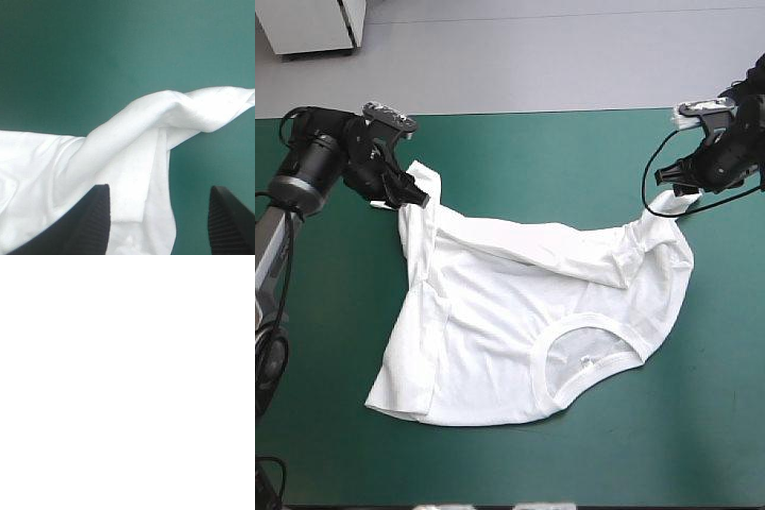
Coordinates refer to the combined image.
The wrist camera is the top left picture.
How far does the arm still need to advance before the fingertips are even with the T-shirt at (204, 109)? 0.113m.
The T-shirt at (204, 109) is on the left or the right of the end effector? Right.
